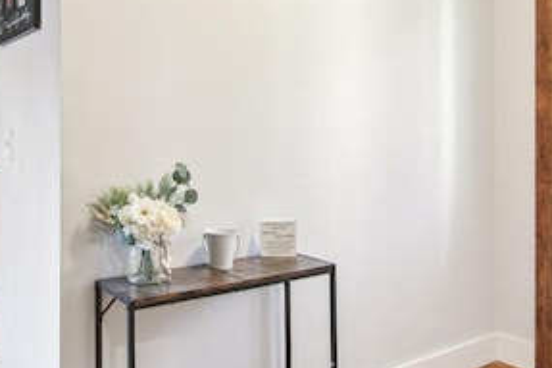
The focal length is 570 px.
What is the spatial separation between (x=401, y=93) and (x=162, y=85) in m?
1.29

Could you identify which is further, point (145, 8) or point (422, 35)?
point (422, 35)

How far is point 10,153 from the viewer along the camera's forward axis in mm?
2148

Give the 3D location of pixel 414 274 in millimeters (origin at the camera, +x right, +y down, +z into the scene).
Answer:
(628, 411, 2905)

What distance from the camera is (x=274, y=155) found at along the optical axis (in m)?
2.26

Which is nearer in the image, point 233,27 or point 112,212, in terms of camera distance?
point 112,212

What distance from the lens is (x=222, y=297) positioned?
6.99ft

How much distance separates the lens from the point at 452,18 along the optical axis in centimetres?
301

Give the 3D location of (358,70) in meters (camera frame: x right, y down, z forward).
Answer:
(0.35, -0.50, 2.56)

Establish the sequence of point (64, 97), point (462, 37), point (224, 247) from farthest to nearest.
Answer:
point (462, 37) → point (224, 247) → point (64, 97)

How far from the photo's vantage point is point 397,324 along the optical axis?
2844 millimetres

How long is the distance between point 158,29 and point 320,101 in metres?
0.81

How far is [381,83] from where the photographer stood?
267cm

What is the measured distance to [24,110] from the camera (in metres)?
1.99

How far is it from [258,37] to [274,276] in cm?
88

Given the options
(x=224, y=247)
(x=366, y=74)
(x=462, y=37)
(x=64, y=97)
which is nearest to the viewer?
(x=64, y=97)

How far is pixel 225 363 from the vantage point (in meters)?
2.16

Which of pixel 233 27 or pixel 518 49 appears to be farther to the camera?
pixel 518 49

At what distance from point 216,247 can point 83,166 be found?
0.53 meters

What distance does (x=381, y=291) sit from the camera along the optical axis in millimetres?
2756

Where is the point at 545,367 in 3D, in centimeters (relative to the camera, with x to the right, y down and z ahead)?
(130, 88, 321)

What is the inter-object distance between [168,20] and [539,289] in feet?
7.82

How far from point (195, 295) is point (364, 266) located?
43.8 inches
